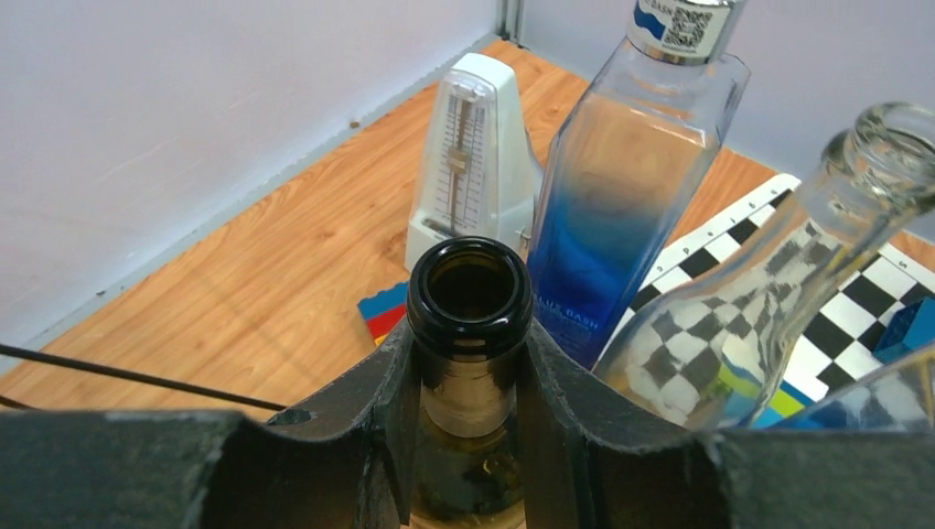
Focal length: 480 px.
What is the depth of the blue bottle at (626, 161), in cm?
18.0
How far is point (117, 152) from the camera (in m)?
0.390
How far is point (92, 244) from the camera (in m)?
0.413
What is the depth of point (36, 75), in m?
0.323
